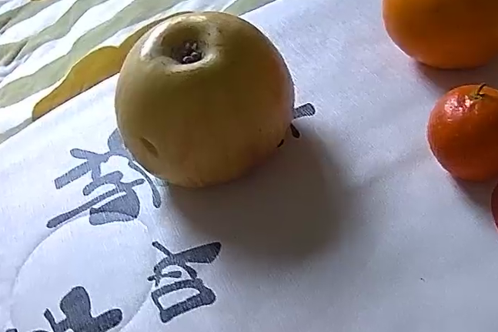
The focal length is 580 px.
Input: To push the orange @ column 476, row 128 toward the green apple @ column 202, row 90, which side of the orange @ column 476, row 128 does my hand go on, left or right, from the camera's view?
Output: right
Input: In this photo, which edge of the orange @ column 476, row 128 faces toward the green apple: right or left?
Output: left
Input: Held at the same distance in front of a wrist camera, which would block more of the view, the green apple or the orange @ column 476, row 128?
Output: the green apple
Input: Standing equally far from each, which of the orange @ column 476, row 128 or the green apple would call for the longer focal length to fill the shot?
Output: the orange
